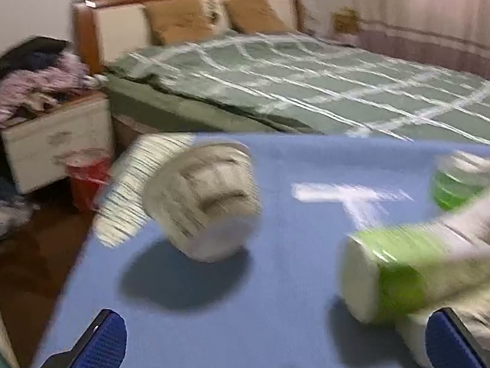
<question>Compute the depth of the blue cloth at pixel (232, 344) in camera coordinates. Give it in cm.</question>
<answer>21.1 centimeters</answer>
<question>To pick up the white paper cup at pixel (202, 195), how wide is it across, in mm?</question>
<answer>76 millimeters</answer>
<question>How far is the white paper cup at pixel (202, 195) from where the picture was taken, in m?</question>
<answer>0.233 meters</answer>
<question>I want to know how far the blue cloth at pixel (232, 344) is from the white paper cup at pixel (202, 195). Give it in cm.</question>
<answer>9.5 centimeters</answer>
